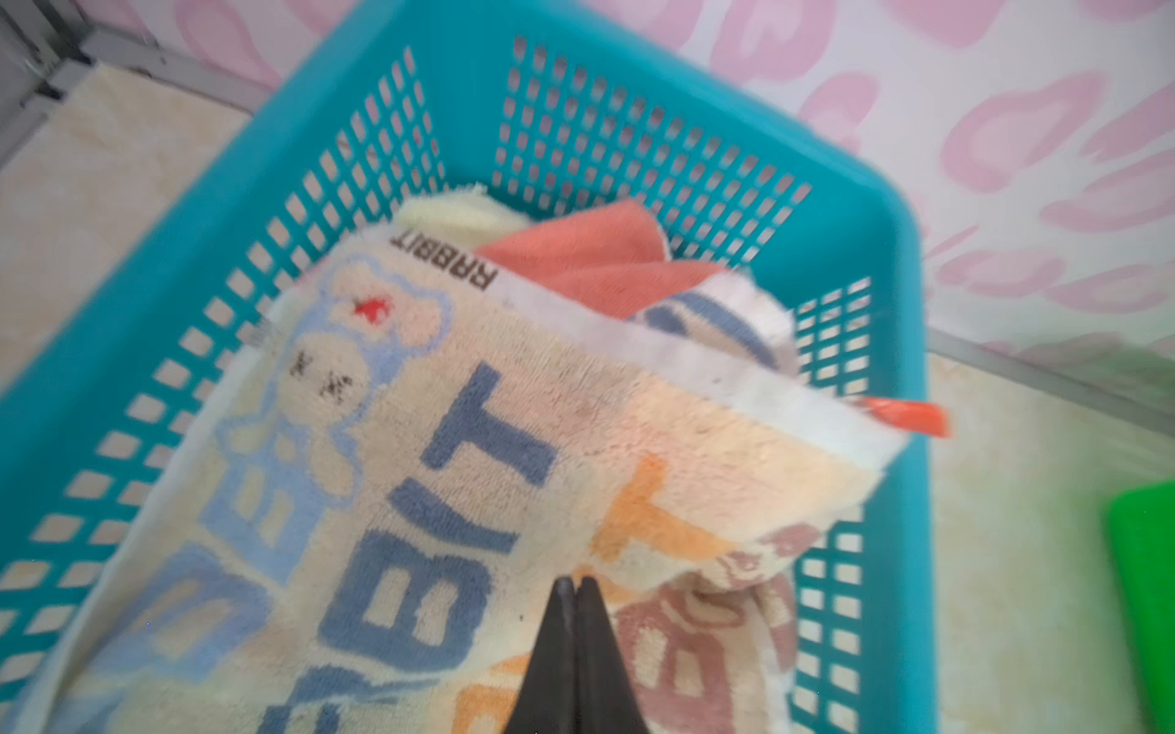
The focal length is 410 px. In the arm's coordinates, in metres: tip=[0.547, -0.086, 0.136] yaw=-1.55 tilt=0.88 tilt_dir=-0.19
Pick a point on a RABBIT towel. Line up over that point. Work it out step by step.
RABBIT towel: at (444, 476)
Where the gripper would land: (547, 592)
Gap right in the image ≈ -0.032 m
Gap up in the image ≈ 0.030 m
Image right, in the arm's axes = (cos(yaw), sin(yaw)) = (cos(-1.55), sin(-1.55)) = (0.021, -1.000)
Image up, in the arm's axes = (-sin(yaw), cos(yaw)) = (1.000, 0.021)
Move = gap right · image right + gap up · image up = -0.032 · (0.021, -1.000) + 0.030 · (1.000, 0.021) = (0.029, 0.033) m
New position = tip + move = (0.547, -0.086) + (0.029, 0.033) = (0.576, -0.053) m
Distance to move = √(0.029² + 0.033²) = 0.044 m
Lined up to begin with (within 0.02 m)? 0.044 ≥ 0.02, so no
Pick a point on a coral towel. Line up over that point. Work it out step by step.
Coral towel: at (590, 254)
Where the gripper would land: (547, 592)
Gap right in the image ≈ 0.022 m
Gap up in the image ≈ 0.128 m
Image right, in the arm's axes = (cos(yaw), sin(yaw)) = (cos(-1.55), sin(-1.55)) = (0.021, -1.000)
Image up, in the arm's axes = (-sin(yaw), cos(yaw)) = (1.000, 0.021)
Move = gap right · image right + gap up · image up = 0.022 · (0.021, -1.000) + 0.128 · (1.000, 0.021) = (0.128, -0.019) m
New position = tip + move = (0.547, -0.086) + (0.128, -0.019) = (0.675, -0.105) m
Distance to move = √(0.128² + (-0.019)²) = 0.129 m
Lined up to begin with (within 0.02 m)? 0.129 ≥ 0.02, so no
